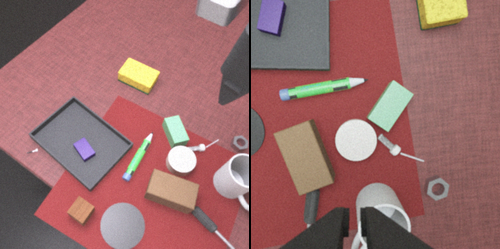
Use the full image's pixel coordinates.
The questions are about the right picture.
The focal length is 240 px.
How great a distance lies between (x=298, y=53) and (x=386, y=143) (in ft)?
0.607

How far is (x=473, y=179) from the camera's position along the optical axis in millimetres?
397

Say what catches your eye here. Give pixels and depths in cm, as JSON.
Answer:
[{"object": "screwdriver", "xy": [311, 207], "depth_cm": 35.0}, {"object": "mug", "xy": [378, 199], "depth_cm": 31.4}, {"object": "cylinder", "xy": [355, 139], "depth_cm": 34.2}, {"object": "bolt", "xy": [389, 144], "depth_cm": 36.3}, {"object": "marker", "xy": [320, 88], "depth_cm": 34.1}, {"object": "block", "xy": [305, 157], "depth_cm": 31.6}]

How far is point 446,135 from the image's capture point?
15.17 inches

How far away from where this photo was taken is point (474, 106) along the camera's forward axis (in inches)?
15.23

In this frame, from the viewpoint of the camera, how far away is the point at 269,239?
0.366m

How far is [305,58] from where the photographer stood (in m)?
0.348

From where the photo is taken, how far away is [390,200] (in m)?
0.315

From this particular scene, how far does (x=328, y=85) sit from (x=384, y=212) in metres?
0.216

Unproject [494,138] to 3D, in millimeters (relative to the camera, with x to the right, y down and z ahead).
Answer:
(190, 22, 395)

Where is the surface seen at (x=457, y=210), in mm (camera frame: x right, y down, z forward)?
(135, 142, 398)

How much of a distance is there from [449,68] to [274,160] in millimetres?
304

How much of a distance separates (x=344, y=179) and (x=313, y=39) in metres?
0.215

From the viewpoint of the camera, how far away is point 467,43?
377mm

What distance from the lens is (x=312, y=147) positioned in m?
0.316
